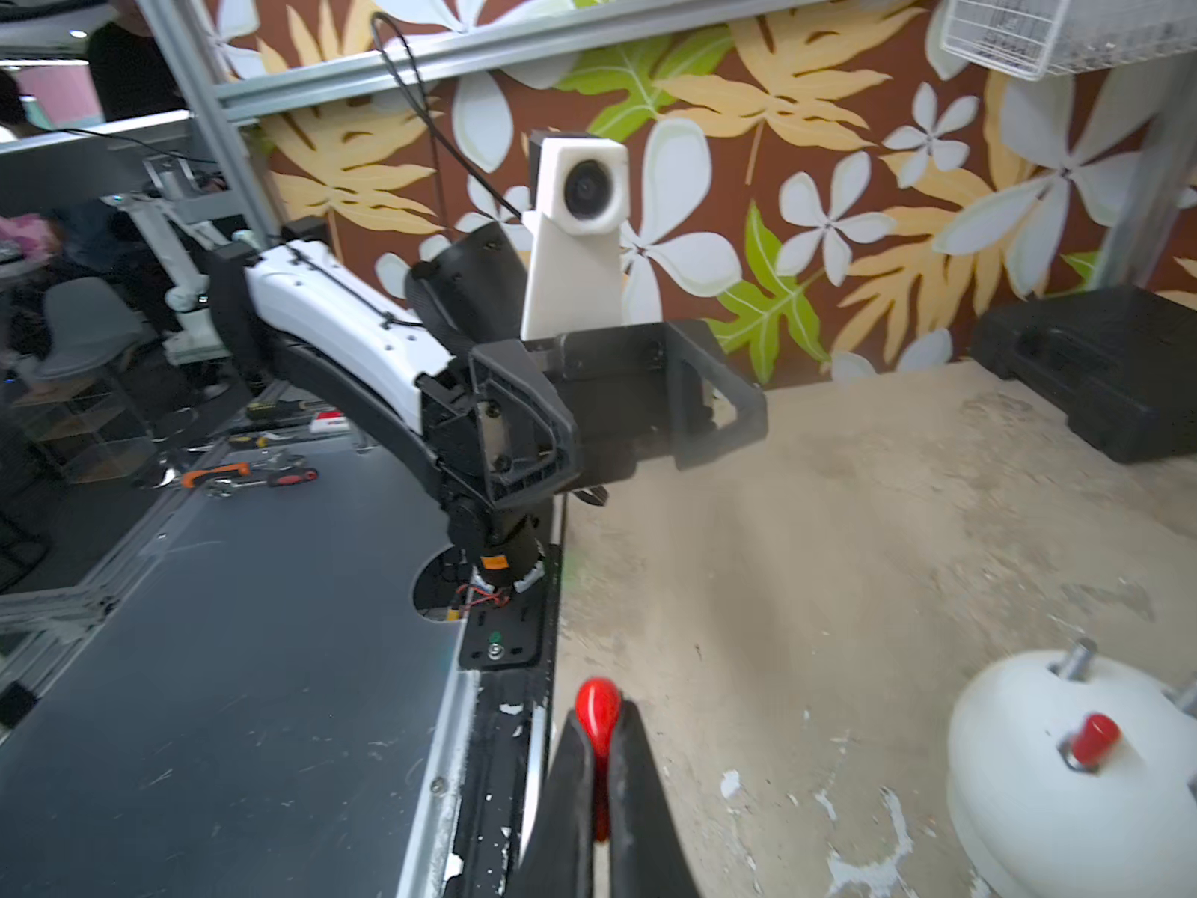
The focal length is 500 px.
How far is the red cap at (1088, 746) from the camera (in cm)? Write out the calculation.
Physical span: about 2.4 cm
Endpoints: (1076, 763), (1110, 719)
Apparent span = sqrt((1110 - 1076)^2 + (763 - 719)^2) = 56 px
Distance = focal length * physical span / apparent span = 500 * 2.4 / 56 = 21.4 cm
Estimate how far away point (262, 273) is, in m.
0.384
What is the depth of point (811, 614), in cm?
42.3
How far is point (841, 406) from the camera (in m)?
0.632
